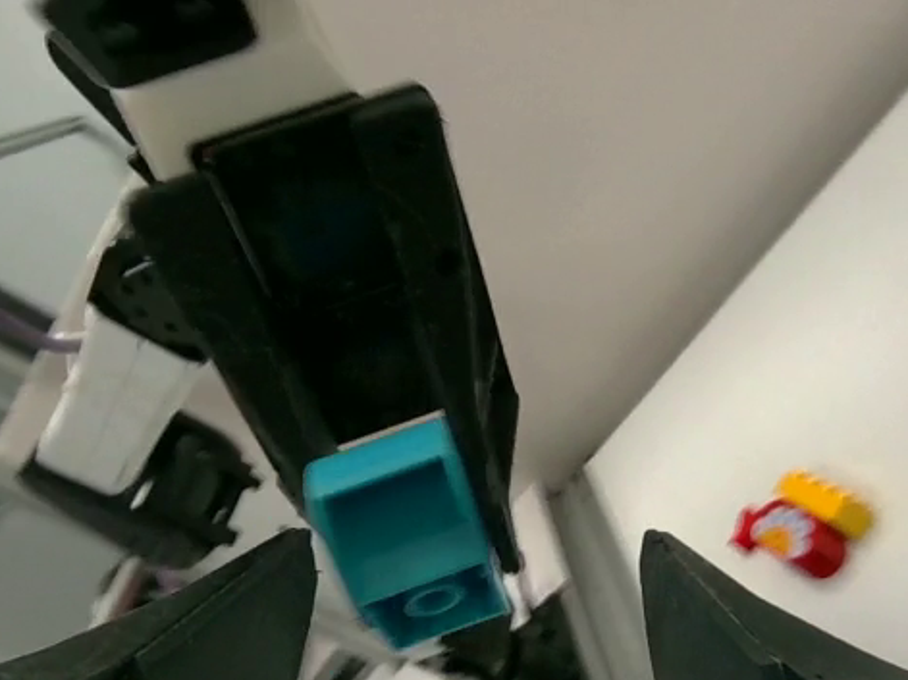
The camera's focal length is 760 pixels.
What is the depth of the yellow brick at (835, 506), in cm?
52.4
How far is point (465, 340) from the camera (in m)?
0.198
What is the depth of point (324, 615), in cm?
89.3
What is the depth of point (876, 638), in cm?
46.4
